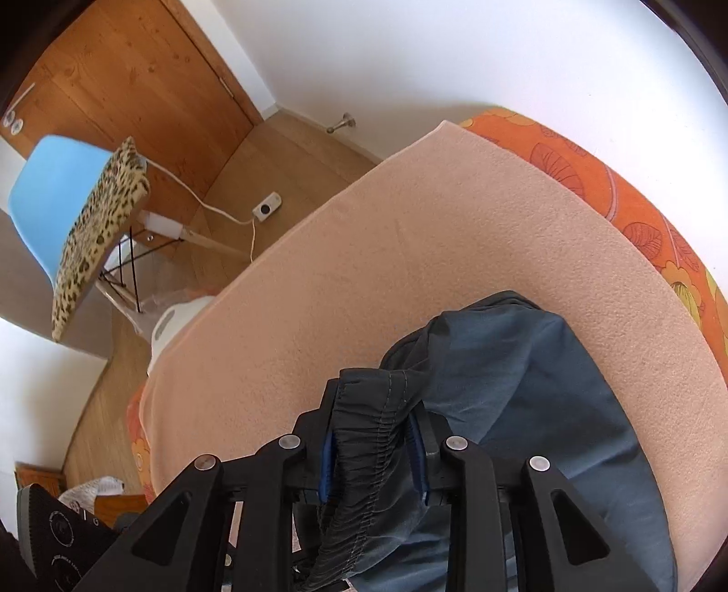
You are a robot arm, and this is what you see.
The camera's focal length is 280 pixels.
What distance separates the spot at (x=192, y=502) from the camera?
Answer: Looks like 4.5 cm.
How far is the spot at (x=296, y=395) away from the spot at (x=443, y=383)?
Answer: Straight line: 11.6 cm.
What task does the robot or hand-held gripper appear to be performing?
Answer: Handling a garment, possibly folding it
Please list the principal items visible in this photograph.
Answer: The photograph shows a gripper, a dark garment, a bed with a pinkish cover and orange patterned fabric, a blue chair with a leopard-print cushion, a white power cord and a wooden door.
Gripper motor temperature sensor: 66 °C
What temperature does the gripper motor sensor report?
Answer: 66 °C
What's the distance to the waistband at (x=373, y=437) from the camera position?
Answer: Roughly 8.7 cm from the viewpoint.
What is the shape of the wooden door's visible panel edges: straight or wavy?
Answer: Straight
